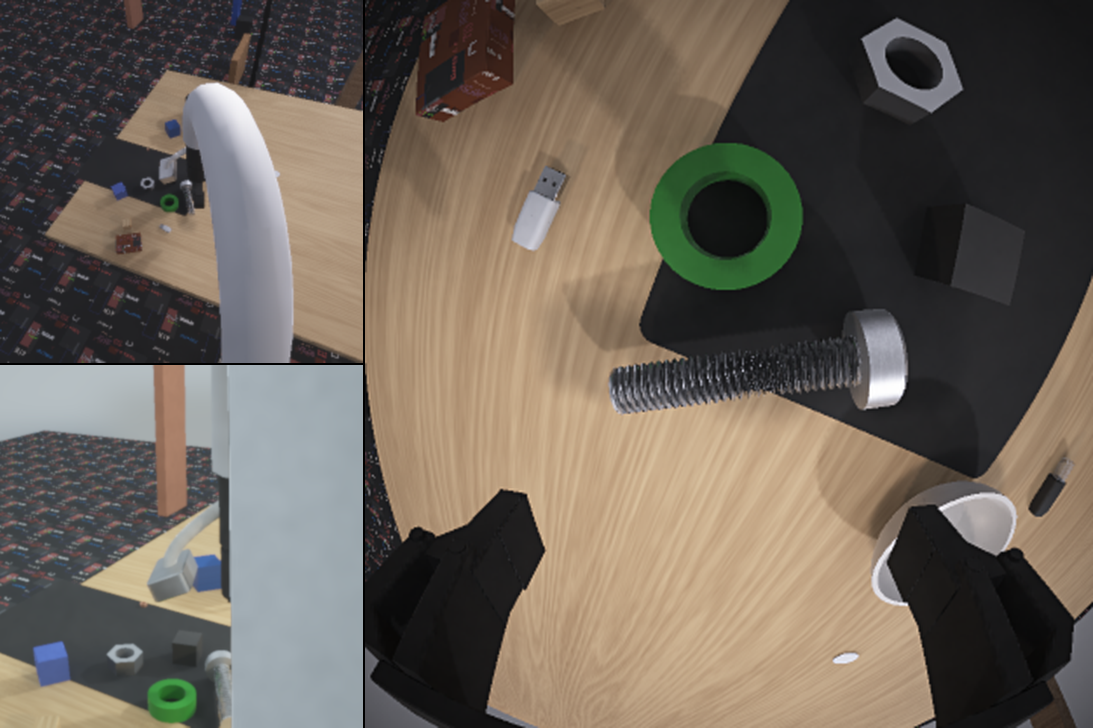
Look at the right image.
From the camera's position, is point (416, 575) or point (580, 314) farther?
point (580, 314)

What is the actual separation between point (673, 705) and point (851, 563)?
361 millimetres

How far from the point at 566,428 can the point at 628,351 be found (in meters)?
0.056

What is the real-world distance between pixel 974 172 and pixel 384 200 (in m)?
0.312

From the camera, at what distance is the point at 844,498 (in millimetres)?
182

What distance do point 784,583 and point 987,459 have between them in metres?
0.151

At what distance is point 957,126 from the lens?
116 mm

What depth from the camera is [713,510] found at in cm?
18.7

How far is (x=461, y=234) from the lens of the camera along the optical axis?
0.140 meters

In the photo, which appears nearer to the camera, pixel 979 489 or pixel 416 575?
pixel 416 575

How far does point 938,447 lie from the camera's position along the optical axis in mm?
169

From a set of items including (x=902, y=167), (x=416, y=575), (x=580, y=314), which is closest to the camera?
(x=416, y=575)

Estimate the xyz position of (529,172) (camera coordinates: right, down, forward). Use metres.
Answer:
(-0.088, -0.087, 0.131)

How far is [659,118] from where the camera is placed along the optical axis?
0.124m

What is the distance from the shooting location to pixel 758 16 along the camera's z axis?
0.346ft

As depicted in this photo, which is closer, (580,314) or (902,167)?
(902,167)

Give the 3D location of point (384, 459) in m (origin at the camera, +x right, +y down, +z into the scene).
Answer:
(-0.280, 0.072, 0.194)

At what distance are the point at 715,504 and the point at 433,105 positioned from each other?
0.252 meters

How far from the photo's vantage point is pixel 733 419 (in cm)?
16.7

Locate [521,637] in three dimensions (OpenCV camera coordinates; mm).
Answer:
(-229, 296, 270)

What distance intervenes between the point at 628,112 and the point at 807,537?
23.4cm

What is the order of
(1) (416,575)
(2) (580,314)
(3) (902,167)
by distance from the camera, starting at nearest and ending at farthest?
1. (1) (416,575)
2. (3) (902,167)
3. (2) (580,314)

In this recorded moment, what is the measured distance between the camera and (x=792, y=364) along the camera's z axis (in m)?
0.132
